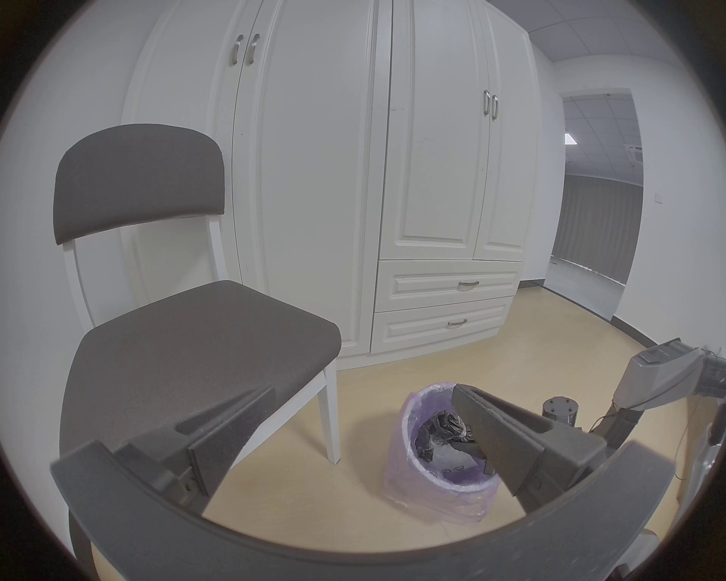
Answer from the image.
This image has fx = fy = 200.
- Ranking the surface at <332, 198> and the surface at <455, 299> by distance from the camera, which comes out farther?
= surface at <455, 299>
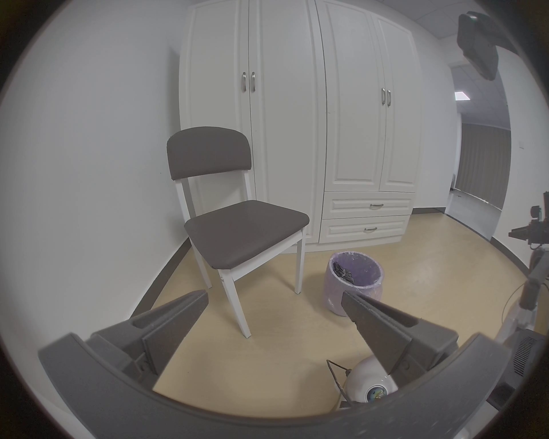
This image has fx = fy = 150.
- Ranking the surface at <298, 348> and the surface at <275, 85> by distance from the camera, which comes out farther?
= surface at <275, 85>
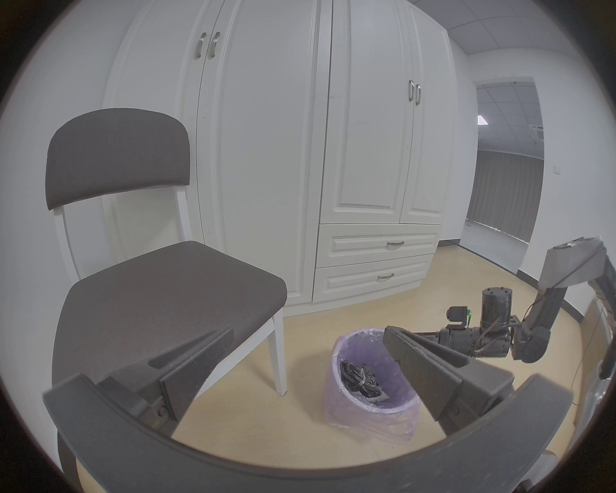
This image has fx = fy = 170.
- Ranking the surface at <271, 106> and the surface at <171, 331> by distance from the camera, which comes out farther?
= surface at <271, 106>
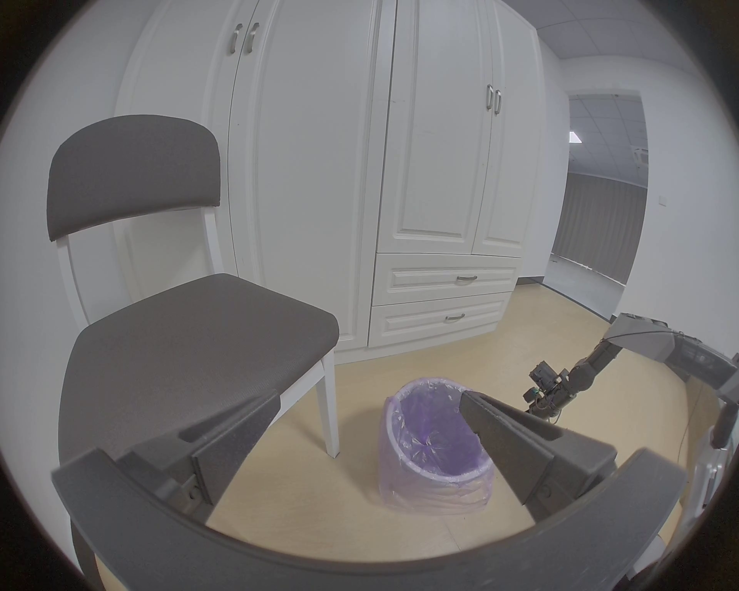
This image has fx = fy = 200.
- Ranking the surface at <310, 275> and the surface at <441, 251> by distance from the camera, which comes out farther?
= surface at <441, 251>
